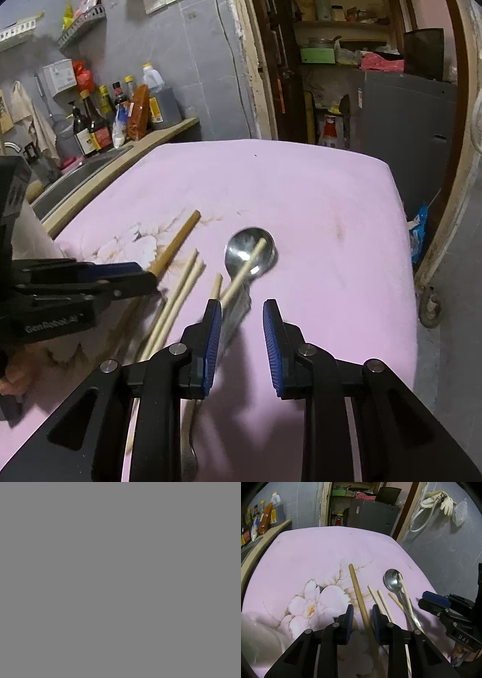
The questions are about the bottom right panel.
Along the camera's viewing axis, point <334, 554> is 19 centimeters out.
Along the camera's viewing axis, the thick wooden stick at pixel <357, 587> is 15 centimeters out.
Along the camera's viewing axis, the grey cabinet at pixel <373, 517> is 85 centimeters out.
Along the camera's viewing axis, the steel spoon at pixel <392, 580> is 17 centimeters out.
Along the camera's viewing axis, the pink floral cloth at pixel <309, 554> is 17 centimeters out.
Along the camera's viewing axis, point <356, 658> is 9 centimeters out.
